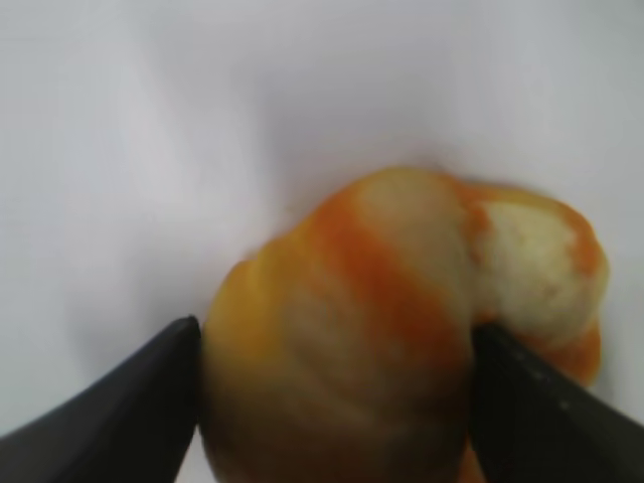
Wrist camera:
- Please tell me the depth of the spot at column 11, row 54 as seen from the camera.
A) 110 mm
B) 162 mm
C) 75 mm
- A)
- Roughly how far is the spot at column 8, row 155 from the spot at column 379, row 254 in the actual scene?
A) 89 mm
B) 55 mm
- A)
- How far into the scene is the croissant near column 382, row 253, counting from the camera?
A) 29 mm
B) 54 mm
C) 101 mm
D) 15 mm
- C)
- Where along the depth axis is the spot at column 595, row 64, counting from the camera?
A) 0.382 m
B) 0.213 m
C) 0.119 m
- C)
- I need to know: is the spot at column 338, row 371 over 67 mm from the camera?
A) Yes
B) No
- A)
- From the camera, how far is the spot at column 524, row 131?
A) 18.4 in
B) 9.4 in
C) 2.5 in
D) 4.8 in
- D)
